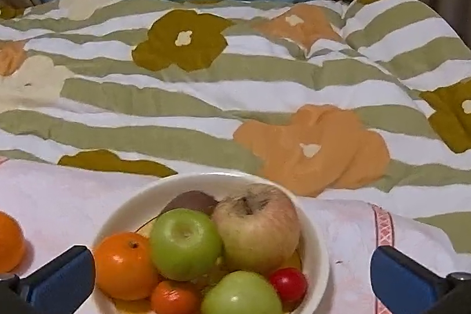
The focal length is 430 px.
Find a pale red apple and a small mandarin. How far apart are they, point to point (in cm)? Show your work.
Pale red apple: at (258, 227), depth ≈ 32.2 cm
Small mandarin: at (174, 298), depth ≈ 31.1 cm
Offset across the image ≈ 8.2 cm
Depth offset = 32.2 − 31.1 = 1.1 cm
Total distance = √(offset across the image² + depth offset²) = √(8.2² + 1.1²) = 8.3 cm
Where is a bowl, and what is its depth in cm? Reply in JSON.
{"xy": [313, 249], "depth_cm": 34.9}
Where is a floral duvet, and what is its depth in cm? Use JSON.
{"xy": [223, 93], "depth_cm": 90.6}
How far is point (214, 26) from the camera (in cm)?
105.0
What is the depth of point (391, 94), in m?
0.830
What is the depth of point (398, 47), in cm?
101.5
